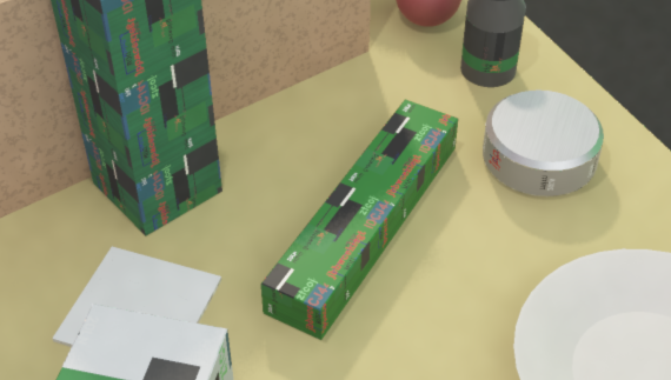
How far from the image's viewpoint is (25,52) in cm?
69.1

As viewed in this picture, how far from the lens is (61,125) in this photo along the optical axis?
746 millimetres

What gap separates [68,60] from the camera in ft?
2.290

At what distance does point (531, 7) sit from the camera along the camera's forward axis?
79.49 inches

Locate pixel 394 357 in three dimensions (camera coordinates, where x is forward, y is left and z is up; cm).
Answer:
(68.2, -3.8, -10.6)

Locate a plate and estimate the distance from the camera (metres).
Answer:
[660,361], 0.675 metres

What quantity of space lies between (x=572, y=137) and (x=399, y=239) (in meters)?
0.146

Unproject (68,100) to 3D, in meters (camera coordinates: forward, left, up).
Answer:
(0.737, 0.183, 0.061)

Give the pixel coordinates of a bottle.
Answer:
[493, 27]

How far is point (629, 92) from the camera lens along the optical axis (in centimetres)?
185.1

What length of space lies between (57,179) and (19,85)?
93mm

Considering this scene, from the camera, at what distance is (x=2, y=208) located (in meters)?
0.761

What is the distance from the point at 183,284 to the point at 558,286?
0.247m

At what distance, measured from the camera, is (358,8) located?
85.5 cm

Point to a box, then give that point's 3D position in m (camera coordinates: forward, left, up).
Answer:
[137, 66], at (0.654, 0.121, 0.075)

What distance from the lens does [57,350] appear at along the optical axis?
0.686 metres
